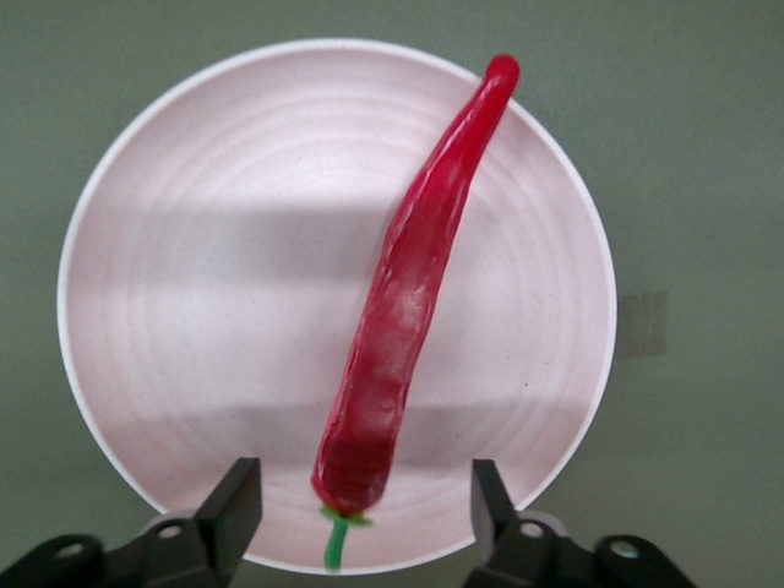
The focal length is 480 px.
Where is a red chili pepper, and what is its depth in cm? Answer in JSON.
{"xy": [404, 306], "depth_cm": 17.3}
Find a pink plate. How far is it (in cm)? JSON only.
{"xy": [185, 306], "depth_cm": 18.2}
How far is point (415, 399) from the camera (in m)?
0.198
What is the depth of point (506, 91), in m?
0.153
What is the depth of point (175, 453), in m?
0.185
